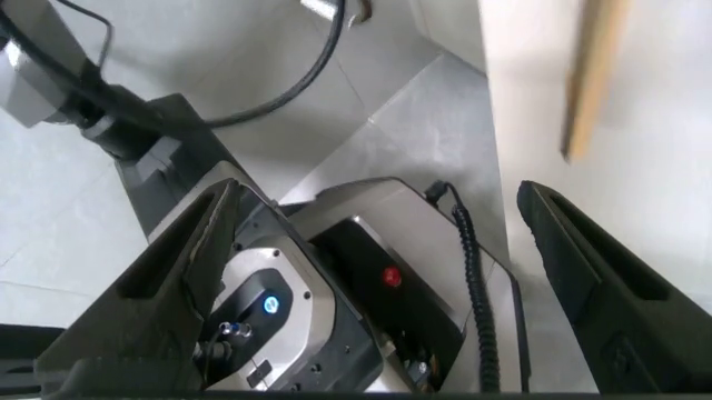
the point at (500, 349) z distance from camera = 0.587 m.
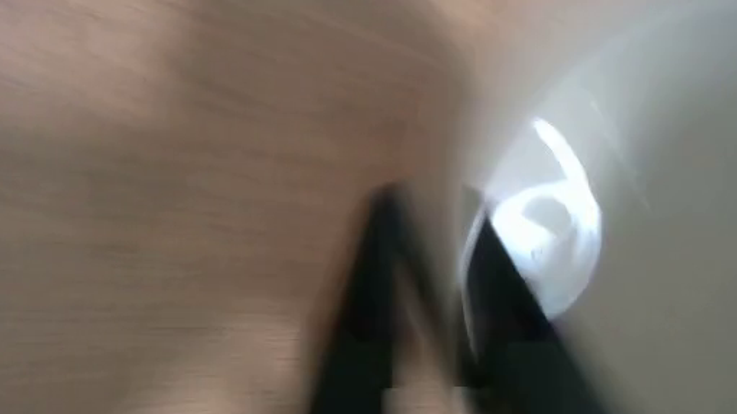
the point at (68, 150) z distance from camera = 0.116 m.
